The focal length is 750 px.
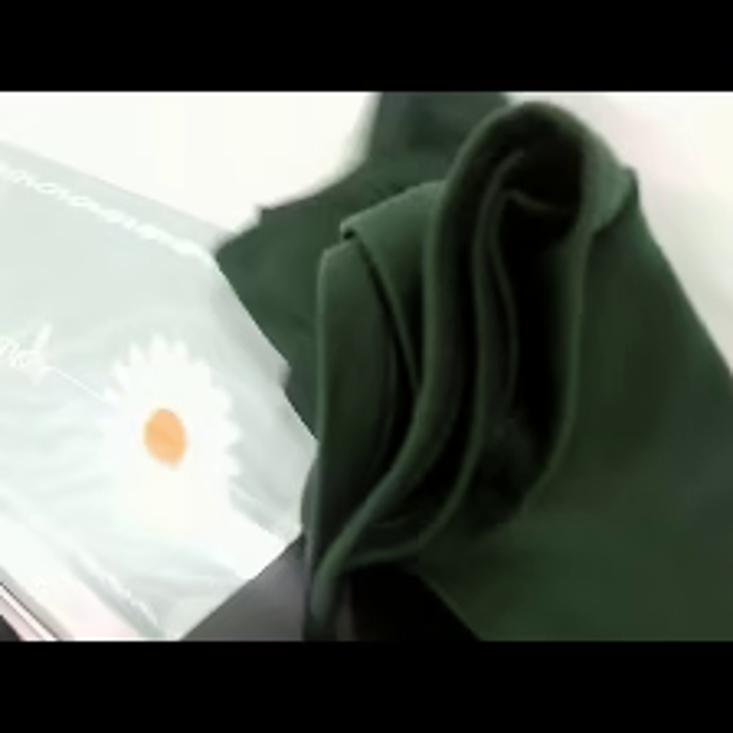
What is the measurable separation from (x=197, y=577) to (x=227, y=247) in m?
0.206

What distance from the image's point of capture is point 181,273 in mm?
449

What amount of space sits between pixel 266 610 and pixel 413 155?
0.258 metres

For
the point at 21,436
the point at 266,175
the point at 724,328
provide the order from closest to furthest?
the point at 724,328
the point at 266,175
the point at 21,436

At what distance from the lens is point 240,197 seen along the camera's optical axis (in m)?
0.414

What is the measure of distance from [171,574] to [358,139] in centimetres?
29.2

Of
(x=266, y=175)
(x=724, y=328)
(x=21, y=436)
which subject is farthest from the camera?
(x=21, y=436)

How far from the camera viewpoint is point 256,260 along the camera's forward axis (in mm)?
402

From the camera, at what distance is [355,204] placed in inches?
14.30

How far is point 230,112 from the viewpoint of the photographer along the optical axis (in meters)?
0.413

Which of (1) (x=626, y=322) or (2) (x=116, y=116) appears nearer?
(1) (x=626, y=322)

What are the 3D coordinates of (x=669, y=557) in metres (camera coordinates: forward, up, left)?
(0.285, -0.057, -0.133)

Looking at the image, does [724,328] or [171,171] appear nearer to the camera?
[724,328]

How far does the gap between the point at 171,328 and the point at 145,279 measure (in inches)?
1.50

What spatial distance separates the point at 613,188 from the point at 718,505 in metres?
0.125

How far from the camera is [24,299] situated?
0.552m

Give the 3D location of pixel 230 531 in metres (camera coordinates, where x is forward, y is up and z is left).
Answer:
(0.448, -0.074, 0.052)

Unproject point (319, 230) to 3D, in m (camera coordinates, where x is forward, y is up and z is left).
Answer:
(0.375, 0.088, 0.000)

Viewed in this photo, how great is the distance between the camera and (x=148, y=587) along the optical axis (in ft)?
1.655

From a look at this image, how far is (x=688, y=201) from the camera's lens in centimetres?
28.1

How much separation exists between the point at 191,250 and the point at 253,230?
0.179 ft

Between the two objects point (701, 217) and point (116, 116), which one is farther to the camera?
point (116, 116)

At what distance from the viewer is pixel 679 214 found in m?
0.283
